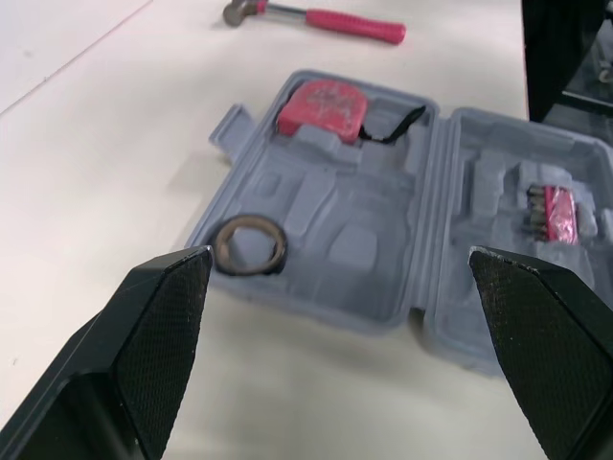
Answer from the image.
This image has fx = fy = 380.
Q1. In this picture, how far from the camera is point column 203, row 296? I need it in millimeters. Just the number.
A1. 97

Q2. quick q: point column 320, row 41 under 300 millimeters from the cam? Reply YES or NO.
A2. NO

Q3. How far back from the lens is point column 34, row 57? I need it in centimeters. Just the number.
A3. 33.9

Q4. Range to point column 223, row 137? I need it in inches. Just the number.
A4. 9.3

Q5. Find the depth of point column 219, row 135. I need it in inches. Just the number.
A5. 9.1

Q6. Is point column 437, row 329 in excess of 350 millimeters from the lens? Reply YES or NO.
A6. NO

